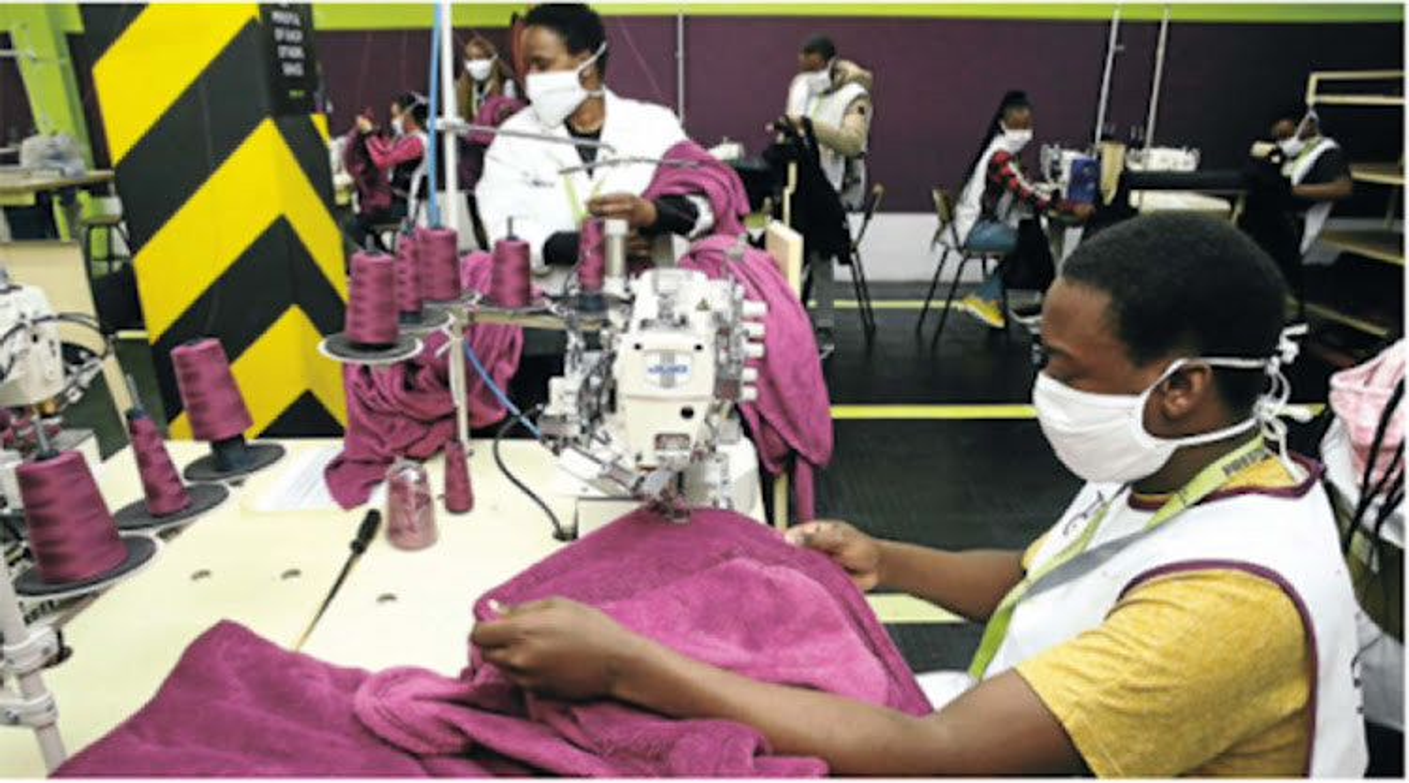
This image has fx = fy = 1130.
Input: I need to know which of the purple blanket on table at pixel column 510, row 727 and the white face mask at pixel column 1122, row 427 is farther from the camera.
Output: the white face mask
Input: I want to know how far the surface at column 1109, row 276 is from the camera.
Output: 40.1 inches
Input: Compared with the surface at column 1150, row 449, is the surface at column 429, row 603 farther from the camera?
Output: yes
